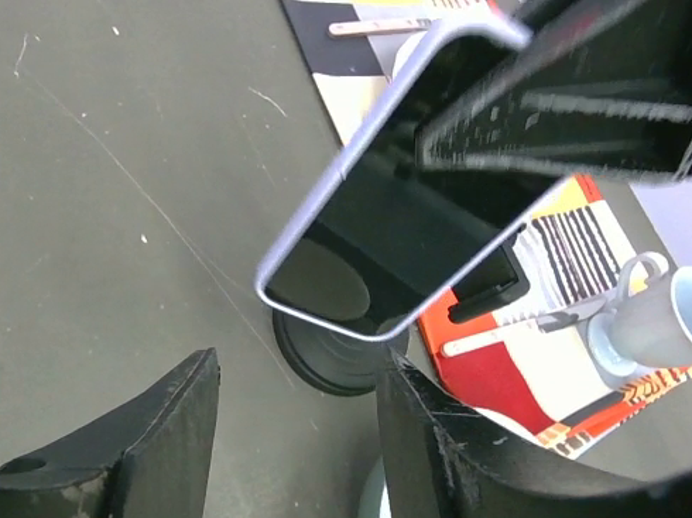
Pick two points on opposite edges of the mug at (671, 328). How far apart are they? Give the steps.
True size: about 8.3 cm
Endpoints: (671, 273), (671, 367)
Apparent size = 367 - 273 = 94 px
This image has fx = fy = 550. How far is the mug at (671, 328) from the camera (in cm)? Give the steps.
Depth = focal length * true size / apparent size = 550 * 8.3 / 94 = 48.6 cm
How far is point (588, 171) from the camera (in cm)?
17.8
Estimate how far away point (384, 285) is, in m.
0.240
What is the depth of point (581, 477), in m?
0.040
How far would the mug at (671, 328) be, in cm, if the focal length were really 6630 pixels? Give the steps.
Depth = focal length * true size / apparent size = 6630 * 8.3 / 94 = 585.4 cm
